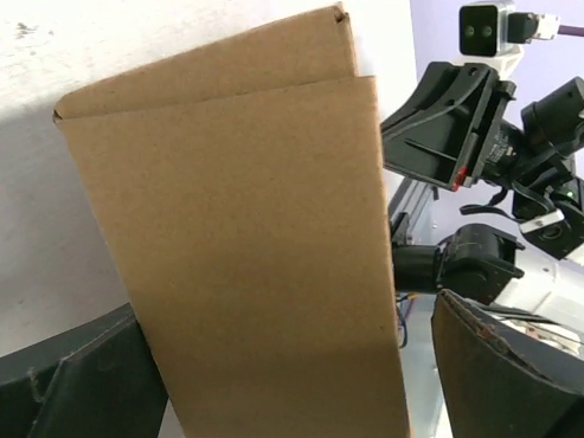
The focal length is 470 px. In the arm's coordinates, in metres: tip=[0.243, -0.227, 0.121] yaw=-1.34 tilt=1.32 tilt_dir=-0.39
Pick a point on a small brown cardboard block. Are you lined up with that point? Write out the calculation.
Small brown cardboard block: at (226, 158)
Spot straight below the gripper: (70, 284)
Offset right in the picture ≈ -0.059 m (measured parallel to the ground, though from here the point appears right of the landing spot)
Offset up in the picture ≈ 0.032 m
Picture right, in the arm's axes = (cos(yaw), sin(yaw)) = (cos(-1.34), sin(-1.34)) = (0.229, -0.973)
Picture up, in the arm's axes = (-sin(yaw), cos(yaw)) = (0.973, 0.229)
Move = offset right × picture right + offset up × picture up = -0.059 × (0.229, -0.973) + 0.032 × (0.973, 0.229) = (0.018, 0.065) m
New position = tip + move = (0.243, -0.227) + (0.018, 0.065) = (0.261, -0.162) m
Length of the move = √(0.018² + 0.065²) = 0.067 m
Lined up (within 0.02 m)? 0.067 ≥ 0.02, so no
